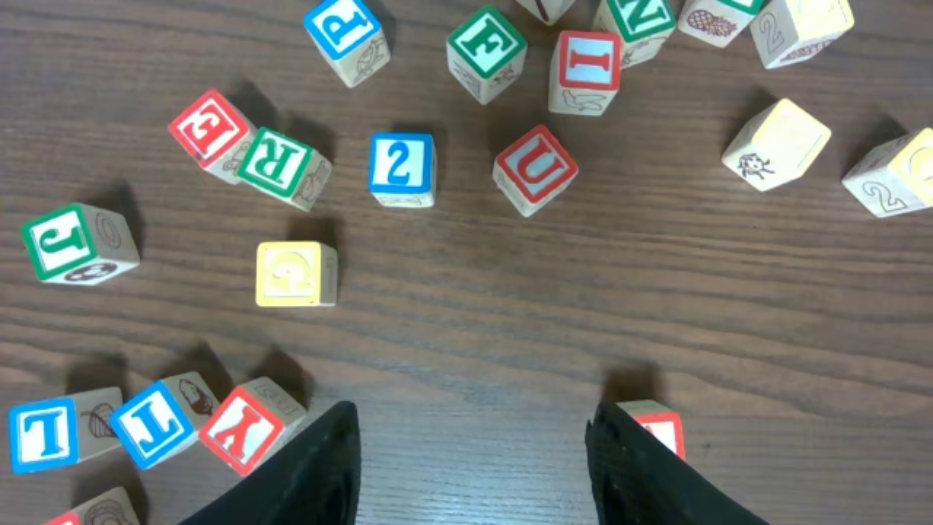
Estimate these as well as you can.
The blue-framed cube at column 44, row 422, as compared with the blue-lettered block at column 403, row 158, is found further to the left in the image.
Carrying the yellow cube at column 296, row 264 to the blue-framed cube at column 44, row 422 means a horizontal move to the left in the frame.
The answer for where the blue-framed cube at column 44, row 422 is vertically in the image relative to the yellow cube at column 296, row 264 is down.
The answer for where the yellow cube at column 296, row 264 is vertically in the image relative to the blue-lettered block at column 403, row 158 is down.
